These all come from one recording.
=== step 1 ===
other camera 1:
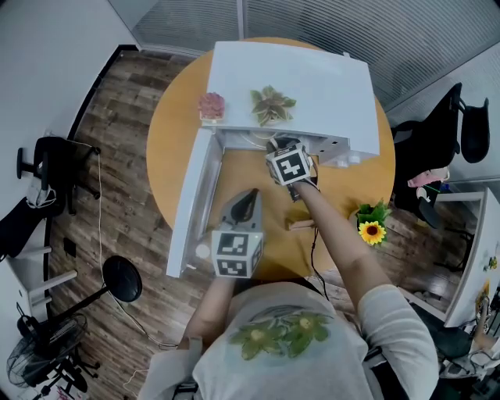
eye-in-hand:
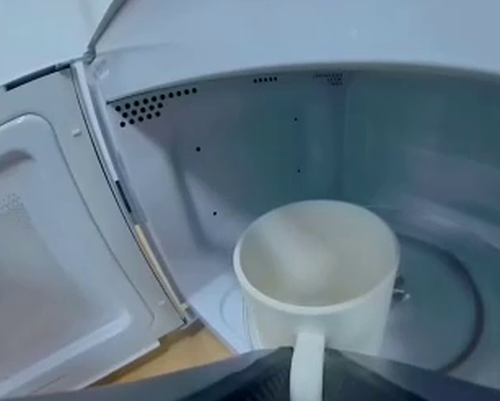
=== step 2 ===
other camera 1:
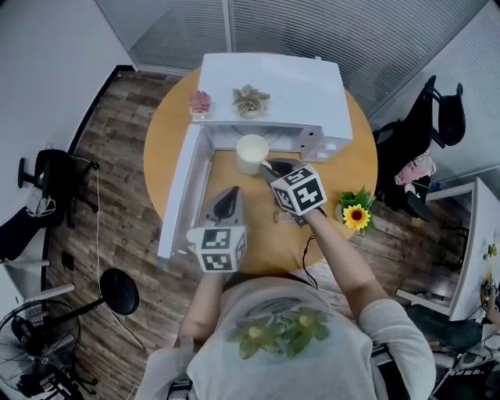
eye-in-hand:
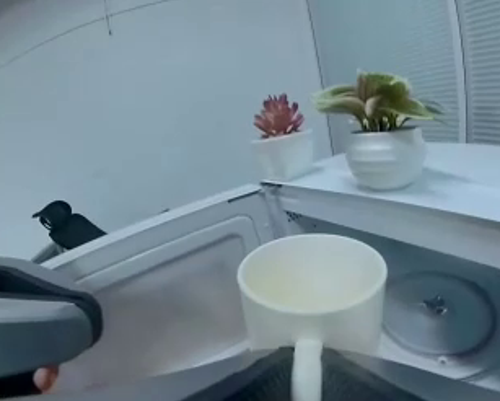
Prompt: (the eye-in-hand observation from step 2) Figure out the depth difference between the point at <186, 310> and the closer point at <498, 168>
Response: 13.1 cm

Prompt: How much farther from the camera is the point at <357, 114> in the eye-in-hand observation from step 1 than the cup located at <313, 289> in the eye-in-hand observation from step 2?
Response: 15.4 cm

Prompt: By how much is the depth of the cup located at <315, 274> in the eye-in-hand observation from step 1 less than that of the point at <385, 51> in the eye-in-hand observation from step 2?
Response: 81.7 cm

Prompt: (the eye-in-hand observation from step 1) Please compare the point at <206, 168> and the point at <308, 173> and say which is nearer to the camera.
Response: the point at <206, 168>

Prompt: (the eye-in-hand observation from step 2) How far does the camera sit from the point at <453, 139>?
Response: 72.8 cm

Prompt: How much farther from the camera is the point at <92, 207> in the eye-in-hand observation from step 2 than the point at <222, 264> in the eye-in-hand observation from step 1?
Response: 151.2 cm

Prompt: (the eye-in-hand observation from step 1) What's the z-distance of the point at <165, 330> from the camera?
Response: 22.6 cm

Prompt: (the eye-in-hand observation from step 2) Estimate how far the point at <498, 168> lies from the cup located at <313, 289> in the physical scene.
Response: 20.2 cm

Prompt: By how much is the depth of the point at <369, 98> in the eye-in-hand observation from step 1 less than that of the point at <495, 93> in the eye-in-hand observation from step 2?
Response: 24.3 cm

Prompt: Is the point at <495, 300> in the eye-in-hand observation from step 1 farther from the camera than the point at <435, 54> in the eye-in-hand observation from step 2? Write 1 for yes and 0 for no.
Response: 0

